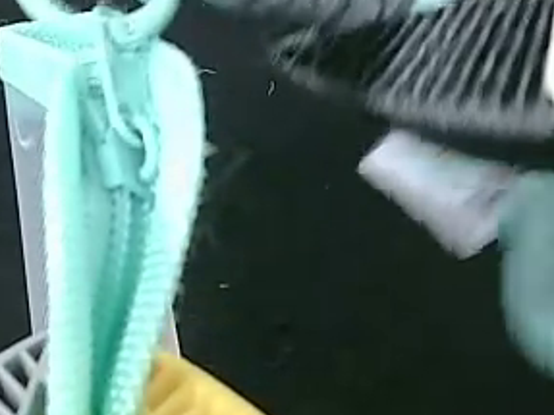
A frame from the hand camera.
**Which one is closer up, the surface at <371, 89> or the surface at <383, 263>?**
surface at <371, 89>

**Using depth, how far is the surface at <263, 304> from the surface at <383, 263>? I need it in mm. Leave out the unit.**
45

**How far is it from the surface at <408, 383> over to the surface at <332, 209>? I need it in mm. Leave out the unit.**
73

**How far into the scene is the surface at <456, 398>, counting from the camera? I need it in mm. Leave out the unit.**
298

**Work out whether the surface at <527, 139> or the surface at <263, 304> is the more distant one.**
surface at <263, 304>

